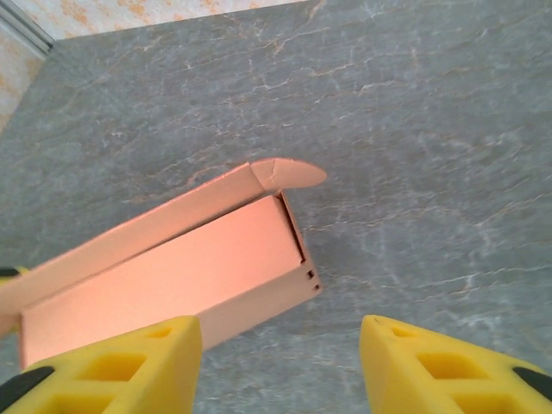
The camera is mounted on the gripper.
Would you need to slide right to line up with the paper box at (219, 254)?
no
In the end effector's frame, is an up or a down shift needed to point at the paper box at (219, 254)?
down
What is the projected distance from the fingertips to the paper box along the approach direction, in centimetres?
6.6
